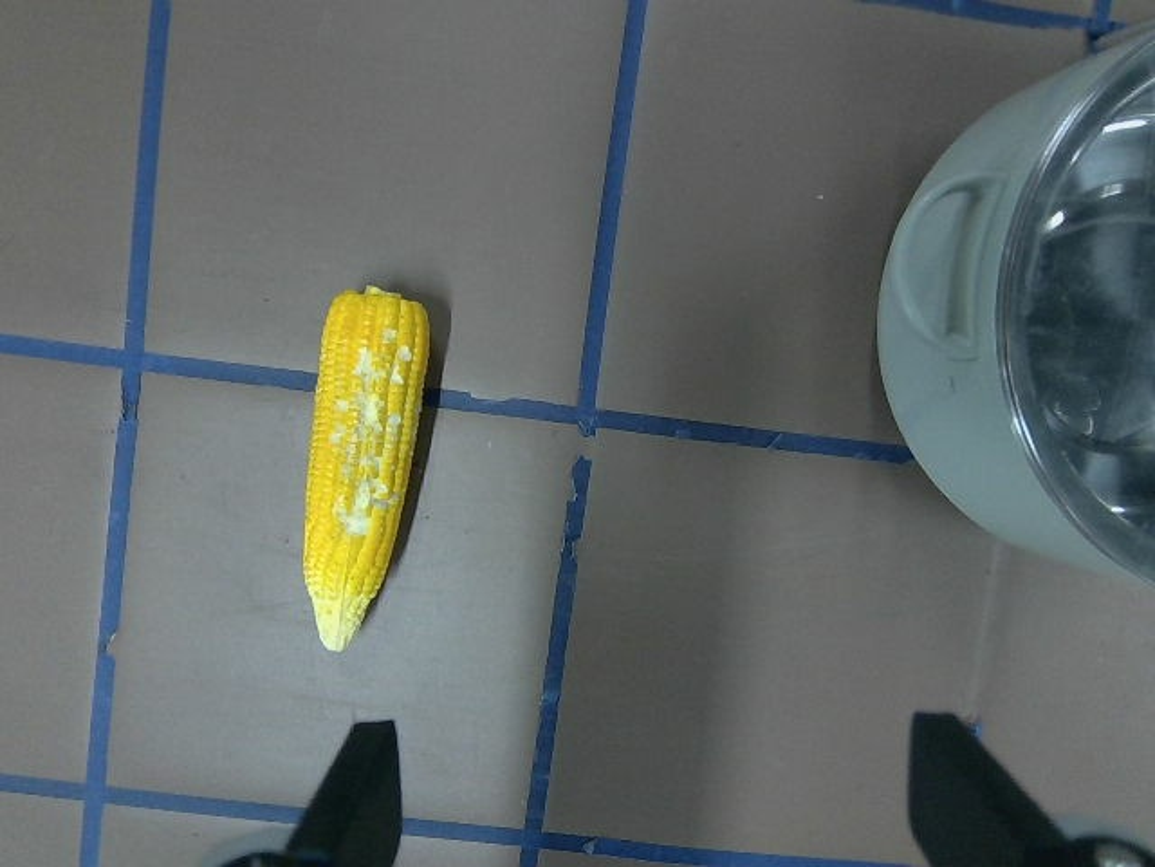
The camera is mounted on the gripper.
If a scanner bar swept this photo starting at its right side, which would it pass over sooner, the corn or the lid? The lid
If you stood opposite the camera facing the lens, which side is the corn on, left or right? Right
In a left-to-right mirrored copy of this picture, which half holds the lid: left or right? Left
